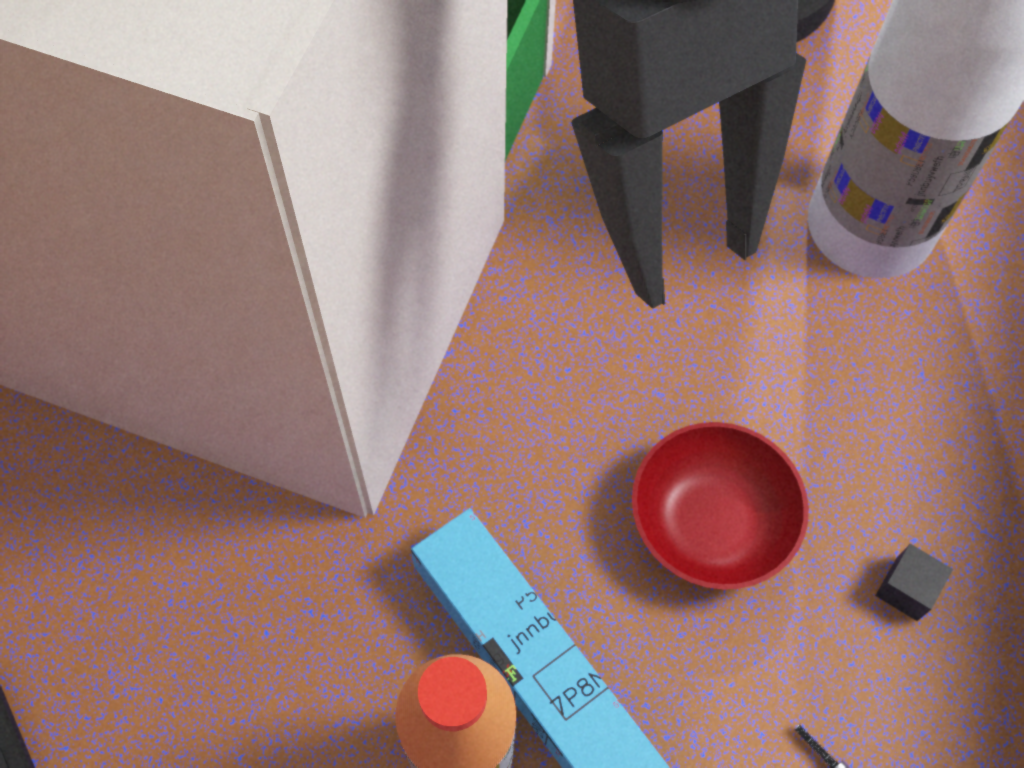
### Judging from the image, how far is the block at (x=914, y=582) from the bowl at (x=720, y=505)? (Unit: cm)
Around 12.0 centimeters.

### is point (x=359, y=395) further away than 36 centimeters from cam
Yes.

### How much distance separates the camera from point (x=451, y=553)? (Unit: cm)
Around 72.7 centimeters.

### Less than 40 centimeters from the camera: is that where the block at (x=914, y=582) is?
No.

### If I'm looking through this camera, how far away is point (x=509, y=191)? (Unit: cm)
Around 87.5 centimeters.

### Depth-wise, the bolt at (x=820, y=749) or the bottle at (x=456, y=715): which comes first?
The bottle.

